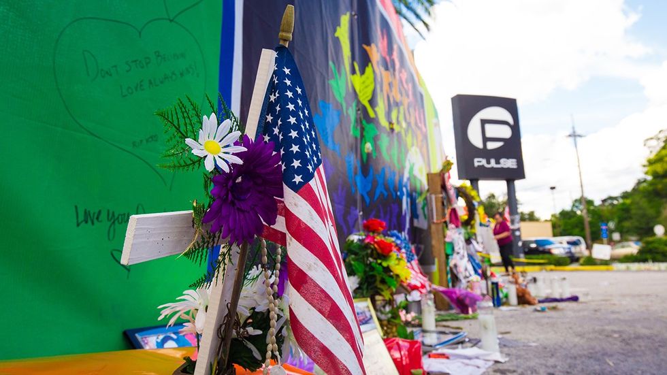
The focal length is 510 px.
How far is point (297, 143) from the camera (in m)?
0.856
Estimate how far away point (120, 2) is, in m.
1.025
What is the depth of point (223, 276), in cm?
82.2
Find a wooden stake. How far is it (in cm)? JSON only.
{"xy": [233, 310], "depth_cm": 82.0}
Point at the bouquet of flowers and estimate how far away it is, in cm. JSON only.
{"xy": [378, 274], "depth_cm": 151.5}
